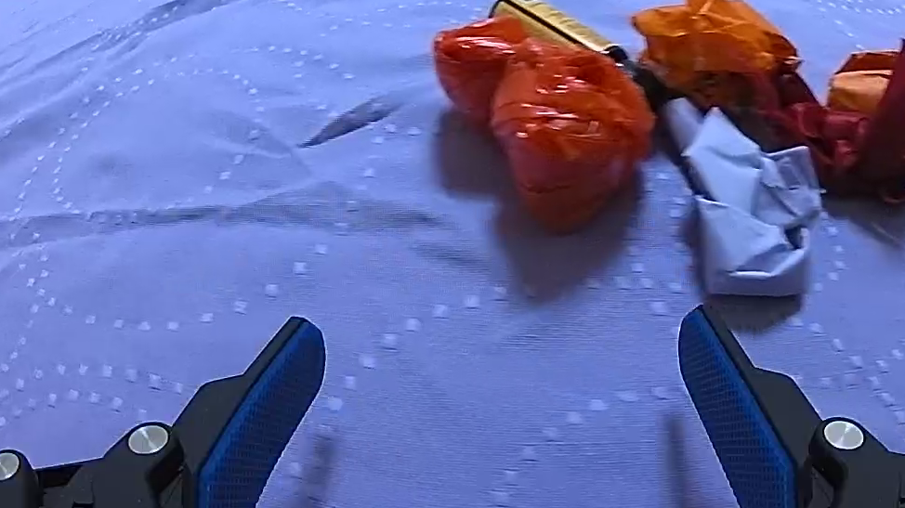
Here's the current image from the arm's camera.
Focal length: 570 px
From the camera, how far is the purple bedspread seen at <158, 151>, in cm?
19.0 cm.
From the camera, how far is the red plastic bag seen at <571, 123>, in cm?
13.5 cm.
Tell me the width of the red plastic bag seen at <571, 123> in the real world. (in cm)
4.3 cm.
